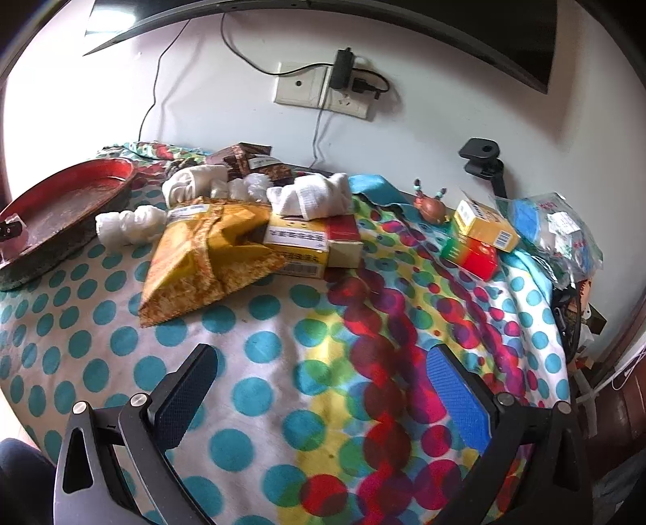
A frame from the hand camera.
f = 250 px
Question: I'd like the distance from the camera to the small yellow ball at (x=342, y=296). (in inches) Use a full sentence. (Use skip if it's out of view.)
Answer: skip

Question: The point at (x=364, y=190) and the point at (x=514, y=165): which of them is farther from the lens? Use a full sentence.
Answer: For the point at (x=364, y=190) versus the point at (x=514, y=165), the deeper object is the point at (x=514, y=165).

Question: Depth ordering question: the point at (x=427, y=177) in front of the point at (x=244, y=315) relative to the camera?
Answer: no

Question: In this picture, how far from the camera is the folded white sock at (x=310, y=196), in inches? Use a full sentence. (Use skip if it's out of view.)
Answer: From the viewpoint of this photo, the folded white sock at (x=310, y=196) is 7.9 inches away.

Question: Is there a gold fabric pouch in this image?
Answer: yes

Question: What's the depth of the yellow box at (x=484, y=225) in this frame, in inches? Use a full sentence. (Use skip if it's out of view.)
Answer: The distance from the camera to the yellow box at (x=484, y=225) is 10.4 inches.

